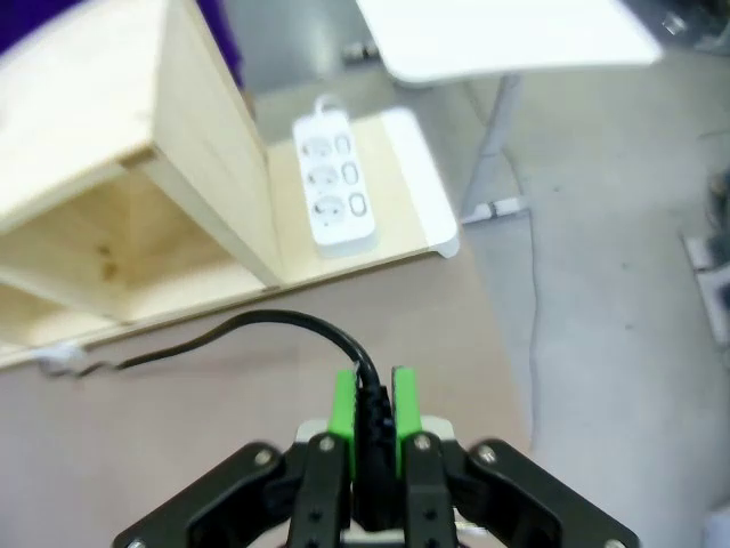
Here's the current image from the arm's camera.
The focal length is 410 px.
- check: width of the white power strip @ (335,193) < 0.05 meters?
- no
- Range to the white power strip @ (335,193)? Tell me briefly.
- The depth is 0.444 meters.
